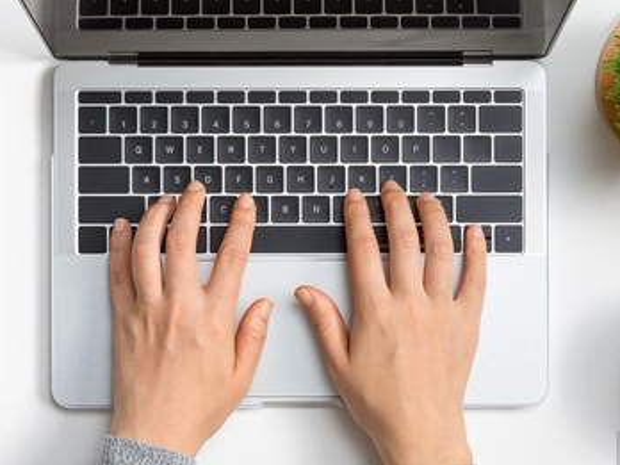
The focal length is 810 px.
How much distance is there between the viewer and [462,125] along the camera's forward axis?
0.71 m

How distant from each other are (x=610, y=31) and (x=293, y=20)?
30 cm

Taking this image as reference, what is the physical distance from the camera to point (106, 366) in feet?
2.40

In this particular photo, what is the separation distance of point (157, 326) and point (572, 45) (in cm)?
45

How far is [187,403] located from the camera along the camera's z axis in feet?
2.31

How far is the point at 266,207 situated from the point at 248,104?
0.09 metres

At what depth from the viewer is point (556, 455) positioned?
735mm

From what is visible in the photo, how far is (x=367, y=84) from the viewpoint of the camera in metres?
0.71

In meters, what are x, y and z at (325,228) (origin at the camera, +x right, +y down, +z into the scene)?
(0.01, 0.00, 0.71)

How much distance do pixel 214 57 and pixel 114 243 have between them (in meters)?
0.18

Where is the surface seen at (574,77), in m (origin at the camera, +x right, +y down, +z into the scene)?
(0.24, -0.14, 0.73)

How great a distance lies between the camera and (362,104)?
71 cm

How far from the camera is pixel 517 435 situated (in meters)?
0.73

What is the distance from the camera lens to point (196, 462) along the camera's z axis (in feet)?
2.44

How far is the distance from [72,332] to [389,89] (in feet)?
1.16

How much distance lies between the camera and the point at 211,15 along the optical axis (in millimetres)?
665

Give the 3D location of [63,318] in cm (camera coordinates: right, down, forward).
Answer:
(-22, 8, 73)

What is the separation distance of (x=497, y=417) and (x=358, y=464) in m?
0.13
